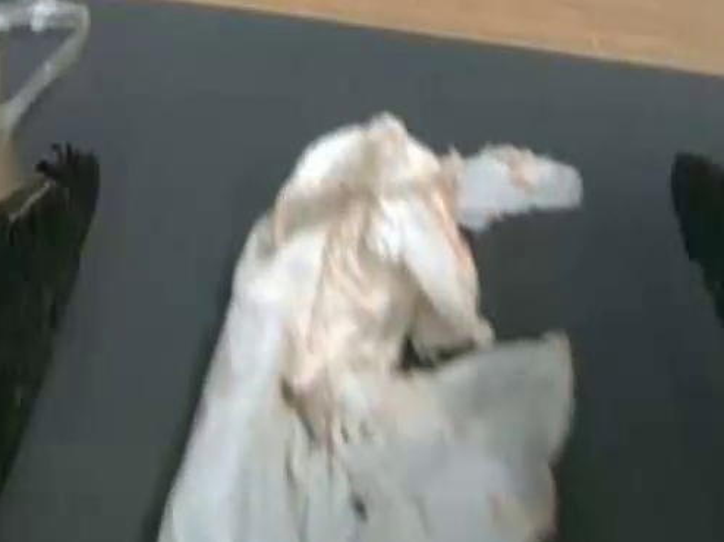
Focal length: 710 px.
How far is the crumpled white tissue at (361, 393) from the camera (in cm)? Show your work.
Real size: about 7.4 cm
Opposite edges: (211, 364), (568, 435)
Apparent size = sqrt((568 - 211)^2 + (435 - 364)^2) = 364 px
Distance = focal length * real size / apparent size = 710 * 7.4 / 364 = 14.4 cm
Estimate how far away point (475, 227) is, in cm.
18.7
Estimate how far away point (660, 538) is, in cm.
14.7
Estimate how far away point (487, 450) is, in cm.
14.1
